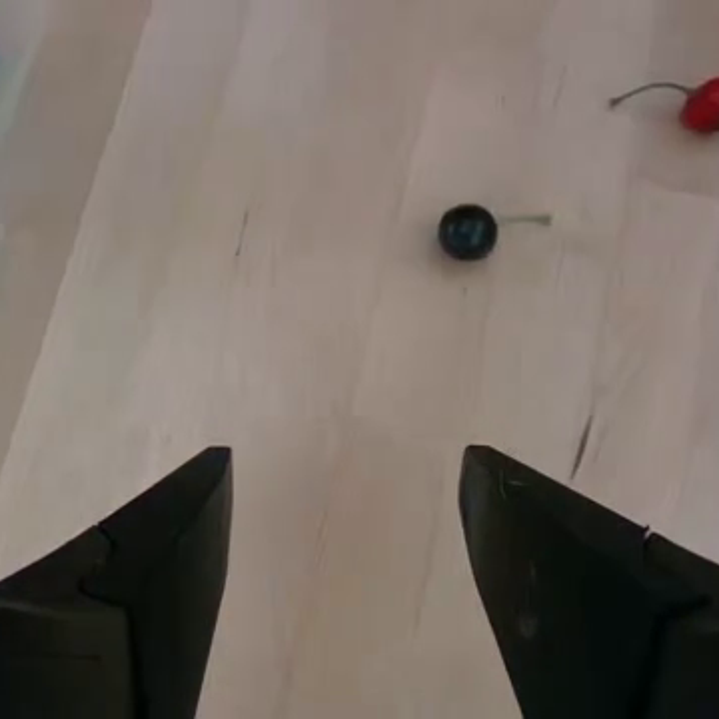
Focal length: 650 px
Someone who gets it right says the small dark round fruit at (468,226) is on which side of the gripper in the camera view, right or left? right
Stitching this image onto the left end of a panorama, would the small dark round fruit at (468,226) sit nearer the stitch line than the far edge? yes
